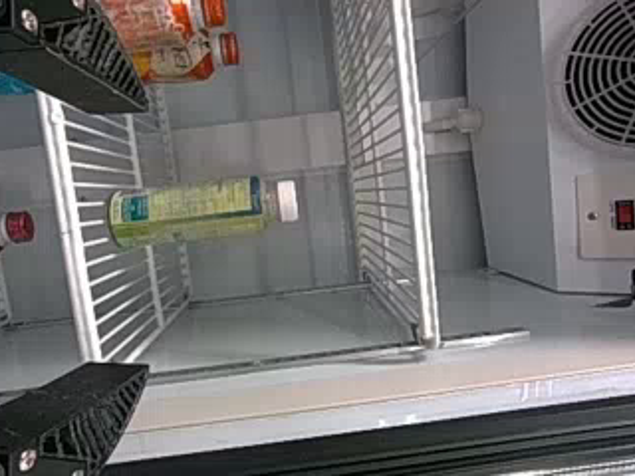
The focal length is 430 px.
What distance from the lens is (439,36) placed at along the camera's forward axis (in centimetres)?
66.4

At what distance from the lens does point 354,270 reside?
0.716 m

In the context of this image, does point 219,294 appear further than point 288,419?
Yes

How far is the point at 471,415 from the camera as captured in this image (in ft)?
1.006

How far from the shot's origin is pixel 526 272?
1.904ft

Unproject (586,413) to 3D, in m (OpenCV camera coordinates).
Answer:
(0.170, 0.111, 0.275)

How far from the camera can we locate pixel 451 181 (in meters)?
0.699

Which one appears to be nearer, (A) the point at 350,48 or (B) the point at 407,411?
(B) the point at 407,411

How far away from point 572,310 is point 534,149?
7.67 inches

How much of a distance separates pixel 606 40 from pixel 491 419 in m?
0.408

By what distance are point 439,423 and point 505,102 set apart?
1.478ft

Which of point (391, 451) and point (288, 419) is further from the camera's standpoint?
point (288, 419)

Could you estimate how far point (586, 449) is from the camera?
10.28 inches

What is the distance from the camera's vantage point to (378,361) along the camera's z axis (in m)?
0.379

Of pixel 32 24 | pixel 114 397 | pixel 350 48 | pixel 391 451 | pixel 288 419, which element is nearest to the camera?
pixel 32 24

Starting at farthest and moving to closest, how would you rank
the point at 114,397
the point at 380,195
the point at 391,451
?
the point at 380,195, the point at 391,451, the point at 114,397

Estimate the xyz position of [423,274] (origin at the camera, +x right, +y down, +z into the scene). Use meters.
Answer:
(0.087, 0.030, 0.355)

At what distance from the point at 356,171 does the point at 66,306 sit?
1.646ft

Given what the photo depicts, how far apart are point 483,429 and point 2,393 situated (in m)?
0.411

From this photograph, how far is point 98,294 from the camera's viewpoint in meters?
0.669

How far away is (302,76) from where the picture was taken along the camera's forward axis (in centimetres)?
67.4

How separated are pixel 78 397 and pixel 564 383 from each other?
313mm

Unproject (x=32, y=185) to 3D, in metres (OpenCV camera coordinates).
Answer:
(-0.437, -0.081, 0.645)
